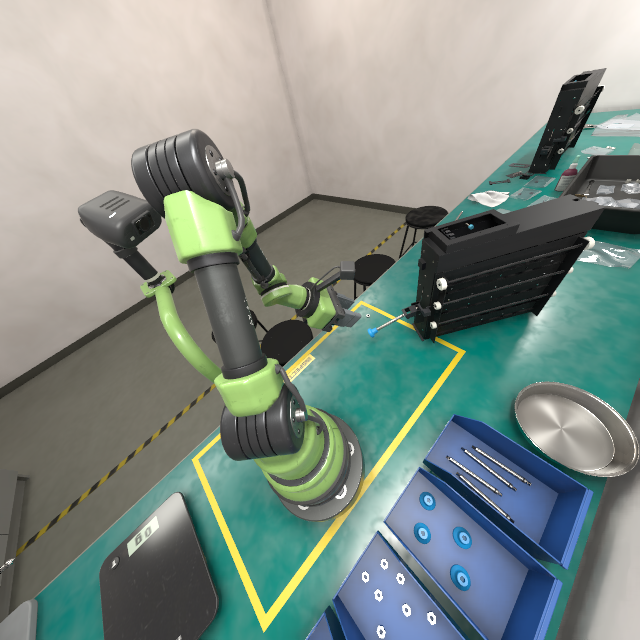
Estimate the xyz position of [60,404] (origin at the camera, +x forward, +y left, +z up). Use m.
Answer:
(1.835, 2.101, -0.684)

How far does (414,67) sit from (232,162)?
186.2cm

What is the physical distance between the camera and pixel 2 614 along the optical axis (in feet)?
3.34

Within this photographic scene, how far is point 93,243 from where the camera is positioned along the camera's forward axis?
2044mm

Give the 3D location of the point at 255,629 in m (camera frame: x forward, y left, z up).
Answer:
(0.344, 0.098, -0.470)

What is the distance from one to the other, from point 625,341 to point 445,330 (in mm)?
344

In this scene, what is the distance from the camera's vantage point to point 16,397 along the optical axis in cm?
202.6

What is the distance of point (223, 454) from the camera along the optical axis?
0.53 metres

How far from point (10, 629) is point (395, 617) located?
0.67 metres

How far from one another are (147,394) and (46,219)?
1631 millimetres

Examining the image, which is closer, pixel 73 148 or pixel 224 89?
pixel 73 148

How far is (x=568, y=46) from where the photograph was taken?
1.20 m

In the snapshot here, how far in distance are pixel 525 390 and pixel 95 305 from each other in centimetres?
318.6

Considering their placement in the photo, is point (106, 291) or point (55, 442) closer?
point (55, 442)

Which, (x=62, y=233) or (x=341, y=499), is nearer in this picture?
(x=341, y=499)

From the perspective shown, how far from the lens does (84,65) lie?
5.335ft

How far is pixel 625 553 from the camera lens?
0.922 feet

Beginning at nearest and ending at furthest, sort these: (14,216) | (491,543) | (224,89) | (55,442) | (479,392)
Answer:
(491,543) < (479,392) < (55,442) < (14,216) < (224,89)

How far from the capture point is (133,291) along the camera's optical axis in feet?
7.87

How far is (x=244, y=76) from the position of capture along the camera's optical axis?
2.25 m

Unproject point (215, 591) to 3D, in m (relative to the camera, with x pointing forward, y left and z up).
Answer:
(0.369, 0.170, -0.442)

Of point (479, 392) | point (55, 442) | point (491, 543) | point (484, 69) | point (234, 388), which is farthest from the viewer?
point (55, 442)

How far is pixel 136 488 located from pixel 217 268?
67.43 inches
